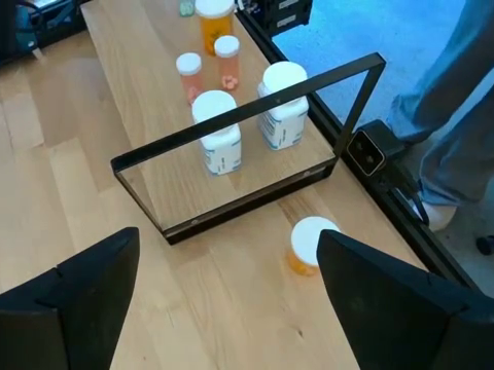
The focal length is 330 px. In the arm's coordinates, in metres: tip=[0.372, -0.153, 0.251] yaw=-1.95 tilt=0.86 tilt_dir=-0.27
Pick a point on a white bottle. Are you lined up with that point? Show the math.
White bottle: pixel (215, 102)
Where the gripper would land if lowered vertically: (243, 330)
Error right in the image ~ -0.011 m
Error up in the image ~ 0.174 m
Image right, in the arm's axes = (cos(yaw), sin(yaw)) = (cos(-1.95), sin(-1.95)) = (-0.370, -0.929)
Image up, in the arm's axes = (-sin(yaw), cos(yaw)) = (0.929, -0.370)
Move = error right * image right + error up * image up = -0.011 * (-0.370, -0.929) + 0.174 * (0.929, -0.370) = (0.166, -0.054) m
Target = tip + move = (0.372, -0.153) + (0.166, -0.054) = (0.538, -0.207) m
Length of the move = sqrt(0.166**2 + (-0.054)**2) = 0.175 m
Lined up (within 0.02 m)? 0.175 >= 0.02, so no
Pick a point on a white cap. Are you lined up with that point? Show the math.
White cap: pixel (227, 44)
Where the gripper would land if lowered vertically: (243, 330)
Error right in the image ~ 0.003 m
Error up in the image ~ 0.270 m
Image right, in the arm's axes = (cos(yaw), sin(yaw)) = (cos(-1.95), sin(-1.95)) = (-0.370, -0.929)
Image up, in the arm's axes = (-sin(yaw), cos(yaw)) = (0.929, -0.370)
Move = error right * image right + error up * image up = 0.003 * (-0.370, -0.929) + 0.270 * (0.929, -0.370) = (0.250, -0.103) m
Target = tip + move = (0.372, -0.153) + (0.250, -0.103) = (0.622, -0.256) m
Length of the move = sqrt(0.250**2 + (-0.103)**2) = 0.270 m
Lined up (within 0.02 m)? 0.270 >= 0.02, so no
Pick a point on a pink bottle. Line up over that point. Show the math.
Pink bottle: pixel (188, 62)
Where the gripper would land if lowered vertically: (243, 330)
Error right in the image ~ -0.039 m
Error up in the image ~ 0.250 m
Image right, in the arm's axes = (cos(yaw), sin(yaw)) = (cos(-1.95), sin(-1.95)) = (-0.370, -0.929)
Image up, in the arm's axes = (-sin(yaw), cos(yaw)) = (0.929, -0.370)
Move = error right * image right + error up * image up = -0.039 * (-0.370, -0.929) + 0.250 * (0.929, -0.370) = (0.247, -0.056) m
Target = tip + move = (0.372, -0.153) + (0.247, -0.056) = (0.619, -0.209) m
Length of the move = sqrt(0.247**2 + (-0.056)**2) = 0.253 m
Lined up already (within 0.02 m)? 0.253 >= 0.02, so no
